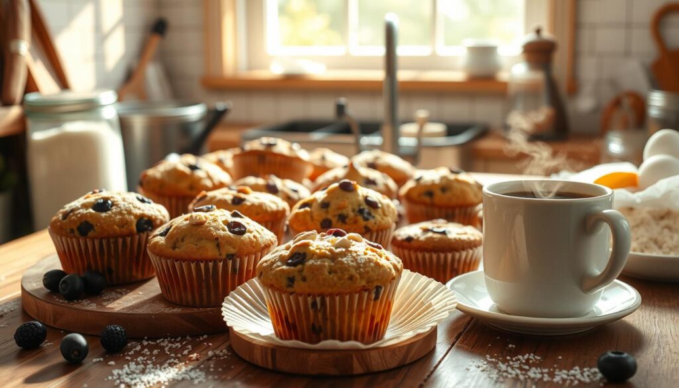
### open gripper how much for the muffin seen at (330, 287)? [centimetres]
About 6.8 cm.

### open gripper how much for the glass jar of flour? [centimetres]
About 10.9 cm.

### From the glass jar of flour seen at (71, 148), how far is the white saucer seen at (495, 318)? [centimetres]
About 64.5 cm.

### How much does the brown paper liner seen at (331, 314) measure along its longest side? [centimetres]
About 7.3 cm.

